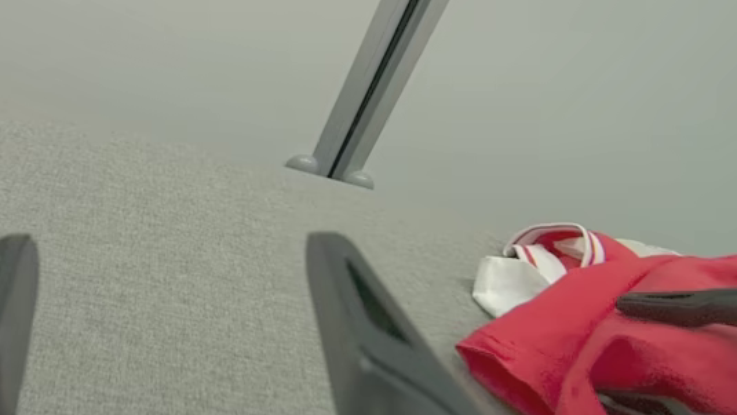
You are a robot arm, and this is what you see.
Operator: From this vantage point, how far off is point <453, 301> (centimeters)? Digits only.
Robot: 38.7
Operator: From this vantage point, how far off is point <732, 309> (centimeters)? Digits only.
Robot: 30.0
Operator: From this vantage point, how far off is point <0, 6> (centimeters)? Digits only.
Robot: 65.9
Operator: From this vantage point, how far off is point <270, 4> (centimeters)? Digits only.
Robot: 72.9
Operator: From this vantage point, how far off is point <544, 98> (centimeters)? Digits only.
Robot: 86.0
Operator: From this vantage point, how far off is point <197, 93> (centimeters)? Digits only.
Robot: 76.3
